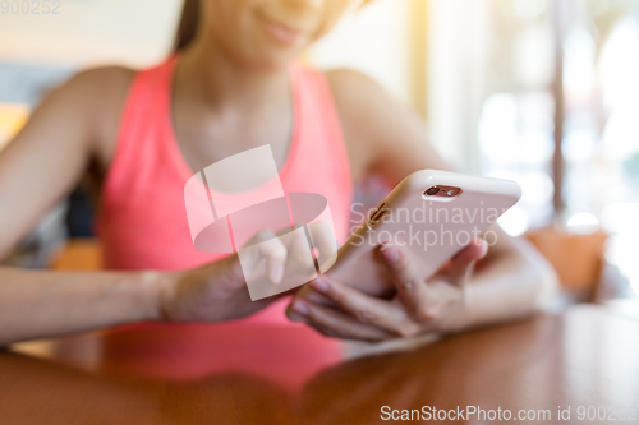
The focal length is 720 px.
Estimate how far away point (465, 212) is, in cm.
40.7
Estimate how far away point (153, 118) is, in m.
0.594
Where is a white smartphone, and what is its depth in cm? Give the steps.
Position in the image: (424, 226)
Endpoints: (330, 275), (514, 183)
Size in pixels = sqrt((514 - 330)**2 + (275 - 183)**2) = 206 px
Physical size ~ 11.5 cm
Depth = focal length * physical size / size in pixels = 720 * 11.5 / 206 = 40.2 cm
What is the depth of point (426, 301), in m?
0.451
